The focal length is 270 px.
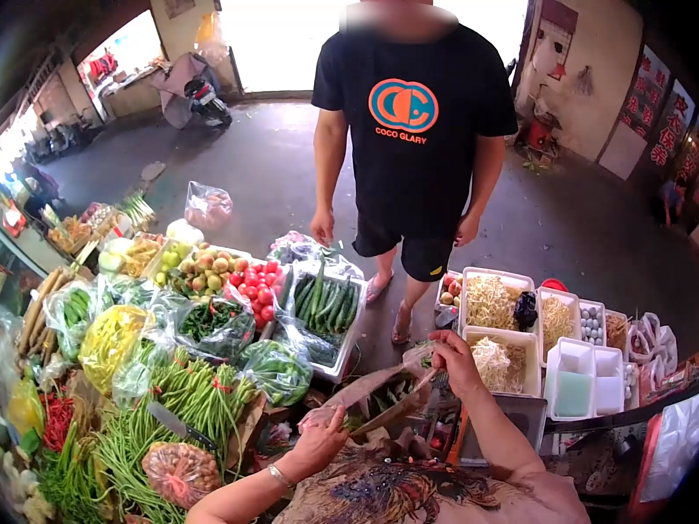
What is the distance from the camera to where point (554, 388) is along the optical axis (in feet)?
2.286

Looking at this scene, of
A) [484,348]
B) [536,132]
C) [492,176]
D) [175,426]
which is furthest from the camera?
[536,132]

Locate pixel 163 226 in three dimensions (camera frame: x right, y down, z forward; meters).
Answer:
(-1.691, -0.328, 2.006)

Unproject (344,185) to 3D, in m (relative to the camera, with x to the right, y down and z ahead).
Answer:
(-0.034, -0.528, 1.806)

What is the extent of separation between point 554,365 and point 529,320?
0.260 metres

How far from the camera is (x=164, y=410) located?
0.550m

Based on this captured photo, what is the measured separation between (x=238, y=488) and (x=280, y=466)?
0.288ft

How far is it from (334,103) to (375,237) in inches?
19.70

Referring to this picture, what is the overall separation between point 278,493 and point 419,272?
0.924m

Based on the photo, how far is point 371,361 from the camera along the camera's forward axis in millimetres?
1475

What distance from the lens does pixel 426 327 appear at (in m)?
1.548

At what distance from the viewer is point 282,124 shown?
264.5 cm

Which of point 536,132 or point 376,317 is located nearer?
point 376,317

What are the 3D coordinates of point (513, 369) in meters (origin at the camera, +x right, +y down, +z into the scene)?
(0.702, 0.451, 0.918)

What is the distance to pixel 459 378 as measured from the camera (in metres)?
0.399

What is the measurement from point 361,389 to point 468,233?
60.4 centimetres

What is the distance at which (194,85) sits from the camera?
238.8 cm

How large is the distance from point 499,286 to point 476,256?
2.532 feet

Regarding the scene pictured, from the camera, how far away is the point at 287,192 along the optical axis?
205.5cm

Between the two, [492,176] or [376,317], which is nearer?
[492,176]

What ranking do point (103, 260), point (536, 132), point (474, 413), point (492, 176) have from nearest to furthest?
point (474, 413) < point (492, 176) < point (103, 260) < point (536, 132)

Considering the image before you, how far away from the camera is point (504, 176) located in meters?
2.066

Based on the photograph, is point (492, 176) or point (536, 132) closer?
point (492, 176)
